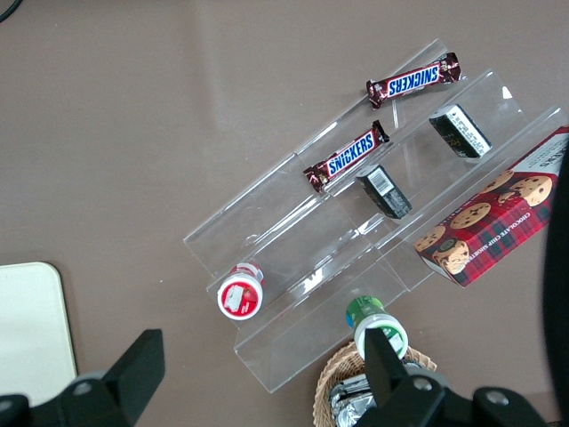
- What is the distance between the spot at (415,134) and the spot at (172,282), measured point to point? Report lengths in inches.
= 18.4
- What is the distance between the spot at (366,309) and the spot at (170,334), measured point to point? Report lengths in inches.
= 14.7
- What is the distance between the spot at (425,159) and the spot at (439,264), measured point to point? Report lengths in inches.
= 10.4
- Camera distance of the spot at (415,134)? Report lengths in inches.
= 22.5
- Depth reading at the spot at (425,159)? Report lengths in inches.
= 22.8
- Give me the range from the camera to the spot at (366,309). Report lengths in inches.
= 15.9
